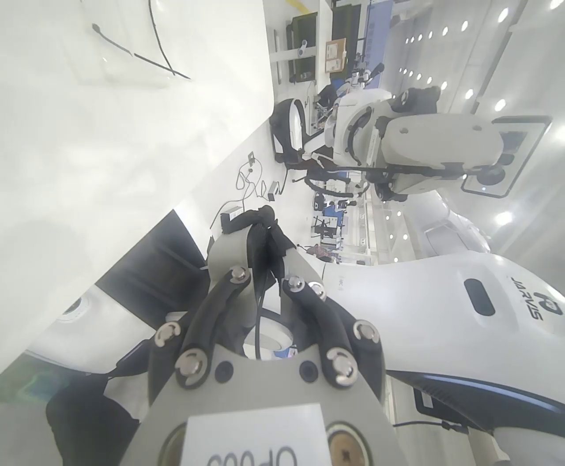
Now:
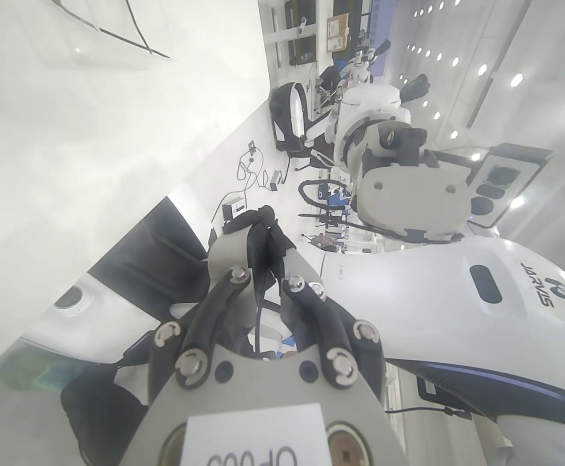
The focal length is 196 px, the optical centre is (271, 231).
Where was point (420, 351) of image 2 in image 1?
[418, 362]
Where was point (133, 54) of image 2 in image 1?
[157, 74]
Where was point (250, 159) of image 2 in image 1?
[250, 170]
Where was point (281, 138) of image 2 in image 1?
[280, 150]
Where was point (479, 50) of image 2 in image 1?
[466, 76]
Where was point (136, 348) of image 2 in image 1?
[130, 357]
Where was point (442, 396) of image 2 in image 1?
[439, 409]
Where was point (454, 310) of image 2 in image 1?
[451, 322]
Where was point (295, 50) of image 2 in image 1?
[294, 69]
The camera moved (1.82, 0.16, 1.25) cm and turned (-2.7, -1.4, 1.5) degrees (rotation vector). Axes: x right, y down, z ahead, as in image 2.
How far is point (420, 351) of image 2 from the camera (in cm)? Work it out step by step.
In image 1: (418, 362)
Lens distortion: small
With the camera's turn undone = (418, 362) rotated by (2.7, 1.4, -1.5) degrees = (424, 347)
Parallax in x = 424 - 420 = 4 px, too small to triangulate
Depth by eye ≈ 32.7 cm
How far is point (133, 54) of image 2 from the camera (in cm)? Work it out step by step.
In image 1: (157, 74)
Lens distortion: small
With the camera's turn undone = (157, 74) rotated by (2.7, 1.4, -1.5) degrees = (155, 64)
Parallax in x = 155 - 133 = 22 px
Pixels from centre = 155 - 271 = -116 px
Depth = (focal length * move right - pixels from centre * move ahead) / parallax = (196 * 1.82 - (-116) * 1.25) / 22 = (356.72 - (-145)) / 22 = 501.72 / 22 = 22.8 cm
